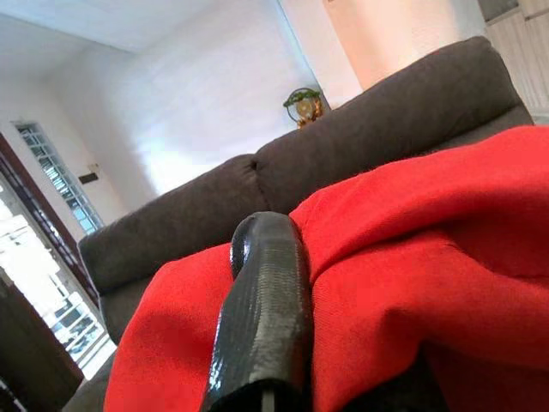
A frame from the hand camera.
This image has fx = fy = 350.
In this photo, of pixel <331, 142> and pixel <119, 372>, the one closer to the camera is pixel <119, 372>.
Going straight from pixel <119, 372> to pixel <331, 142> covers 89.0 centimeters.
Relative to the camera, pixel <232, 190> is deeper than pixel <457, 229> by 95.6 centimeters.
The estimated depth of pixel <187, 344> from the camera is 8.5 centimeters.
The segment joining pixel <232, 190> and pixel <359, 288> has a length of 97.0 centimeters.
Along the camera's viewing axis, pixel <201, 178> is 107.5 centimeters out.
